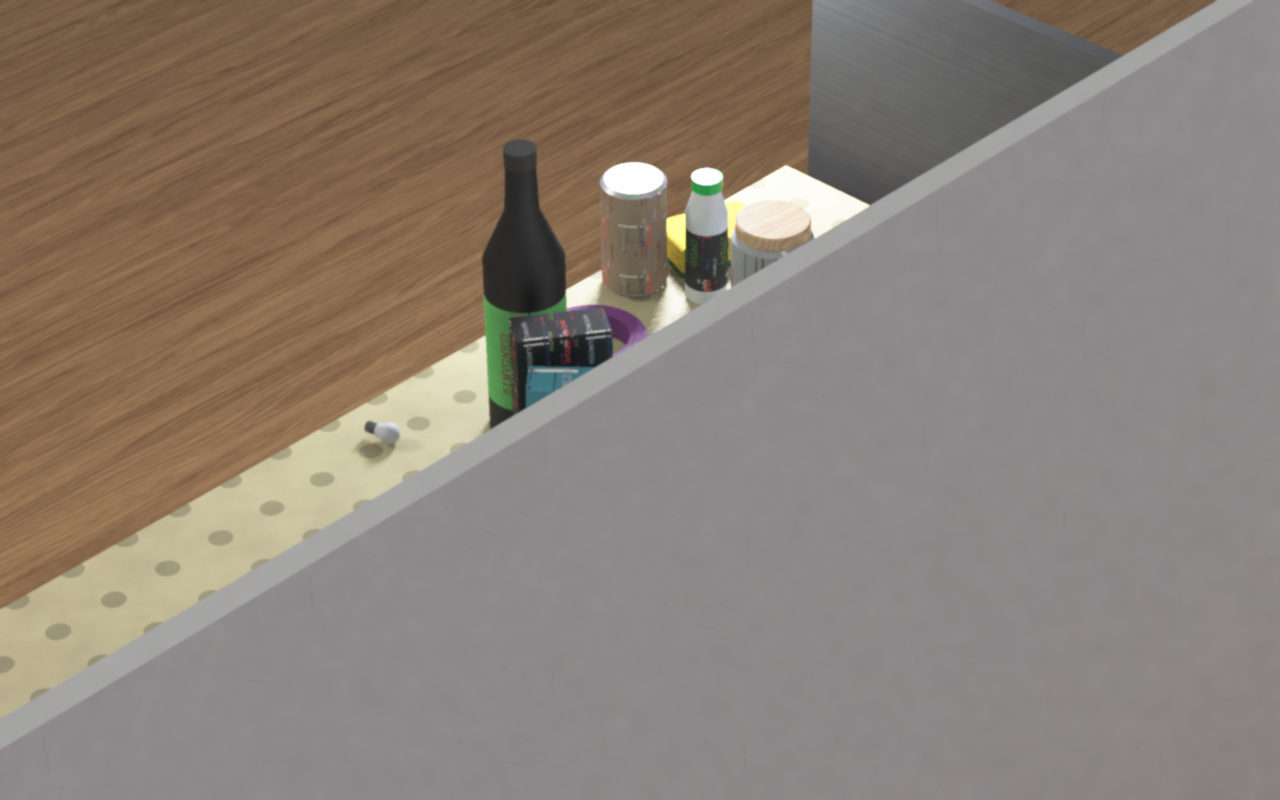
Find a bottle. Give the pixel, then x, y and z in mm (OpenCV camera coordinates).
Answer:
(706, 238), at (65, -159, 2915)

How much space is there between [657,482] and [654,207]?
101.0cm

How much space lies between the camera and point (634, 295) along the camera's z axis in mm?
2966

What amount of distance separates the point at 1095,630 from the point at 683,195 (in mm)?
1986

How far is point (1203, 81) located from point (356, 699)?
0.863m

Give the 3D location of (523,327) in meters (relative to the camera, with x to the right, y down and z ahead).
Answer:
(-0.102, -0.064, 2.598)

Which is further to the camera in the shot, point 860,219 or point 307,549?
point 860,219

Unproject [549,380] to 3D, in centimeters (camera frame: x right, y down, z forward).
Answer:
(-7.8, -1.7, 256.5)

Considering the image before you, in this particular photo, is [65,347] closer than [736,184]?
Yes

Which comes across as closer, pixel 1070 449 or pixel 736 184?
pixel 1070 449

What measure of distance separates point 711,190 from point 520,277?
0.305m

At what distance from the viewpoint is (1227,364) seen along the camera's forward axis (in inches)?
97.61

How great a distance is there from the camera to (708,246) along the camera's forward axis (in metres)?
2.921

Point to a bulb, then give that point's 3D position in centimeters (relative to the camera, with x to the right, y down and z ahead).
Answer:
(383, 431), at (-23.9, 2.9, 276.3)

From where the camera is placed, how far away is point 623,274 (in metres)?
2.954

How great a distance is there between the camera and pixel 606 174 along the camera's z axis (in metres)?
2.931

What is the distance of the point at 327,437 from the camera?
2.785 m

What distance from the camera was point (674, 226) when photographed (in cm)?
301.5

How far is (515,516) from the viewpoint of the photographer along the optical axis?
6.020 feet
